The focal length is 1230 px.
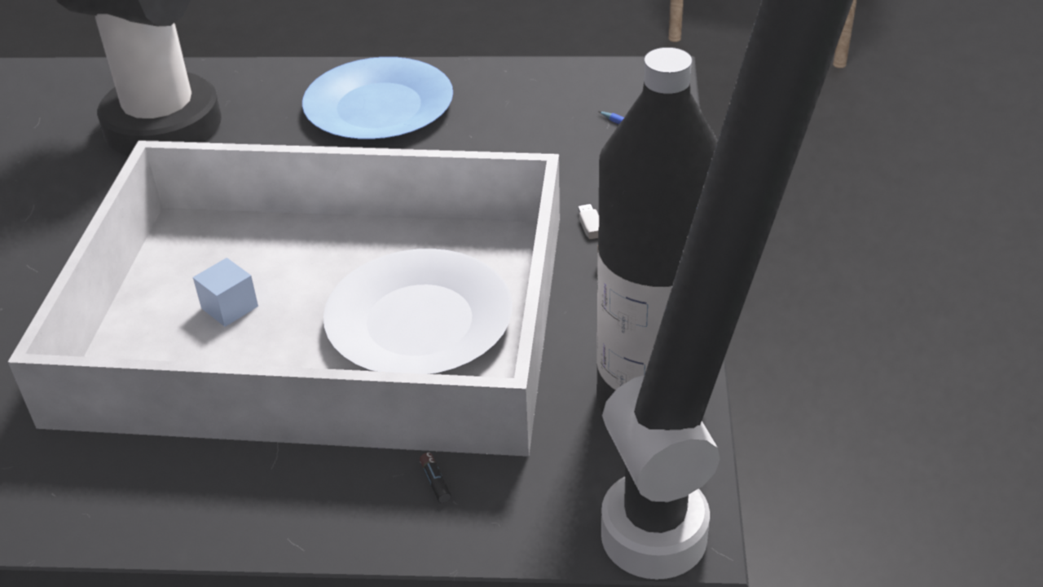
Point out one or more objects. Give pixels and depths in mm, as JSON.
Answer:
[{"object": "USB stick", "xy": [589, 221], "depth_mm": 1157}]

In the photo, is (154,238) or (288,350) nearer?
(288,350)

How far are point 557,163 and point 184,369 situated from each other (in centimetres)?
38.8

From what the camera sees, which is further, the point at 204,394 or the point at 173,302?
the point at 173,302

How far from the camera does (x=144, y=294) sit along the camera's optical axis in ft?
3.642

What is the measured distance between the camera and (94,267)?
1064 mm

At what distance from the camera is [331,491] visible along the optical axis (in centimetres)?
93.5

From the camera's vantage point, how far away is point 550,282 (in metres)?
1.096

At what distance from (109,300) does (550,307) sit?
393mm

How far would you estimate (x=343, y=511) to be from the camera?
919 mm

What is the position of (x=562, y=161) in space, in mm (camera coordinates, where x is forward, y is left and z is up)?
(1249, -42, 134)

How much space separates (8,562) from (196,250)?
1.174ft

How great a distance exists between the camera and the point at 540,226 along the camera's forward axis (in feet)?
3.444

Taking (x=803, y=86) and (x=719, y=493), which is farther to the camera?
(x=719, y=493)

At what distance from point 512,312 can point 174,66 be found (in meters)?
0.463

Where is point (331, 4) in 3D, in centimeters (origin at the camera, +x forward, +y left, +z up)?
(303.7, 47.0, 71.3)

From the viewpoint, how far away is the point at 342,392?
3.046 feet

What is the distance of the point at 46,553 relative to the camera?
0.900 meters
